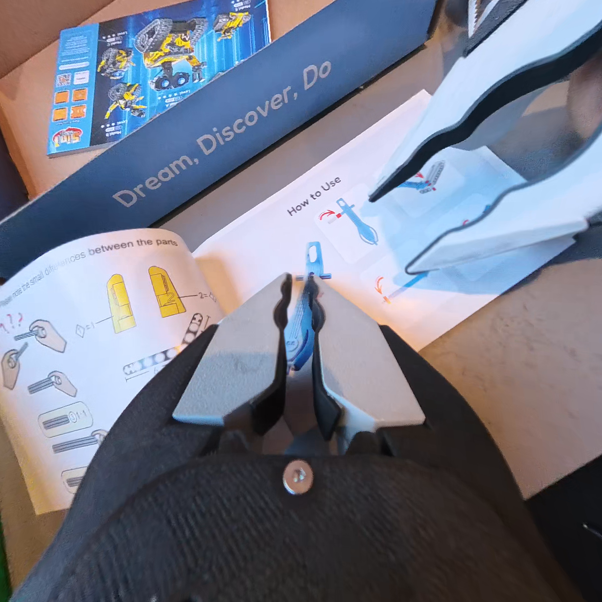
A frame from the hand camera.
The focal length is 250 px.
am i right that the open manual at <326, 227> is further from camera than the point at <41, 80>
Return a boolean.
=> False
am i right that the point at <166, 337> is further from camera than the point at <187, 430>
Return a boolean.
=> True
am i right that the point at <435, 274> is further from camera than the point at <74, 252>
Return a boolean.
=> True
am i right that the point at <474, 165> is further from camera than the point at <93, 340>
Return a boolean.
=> True
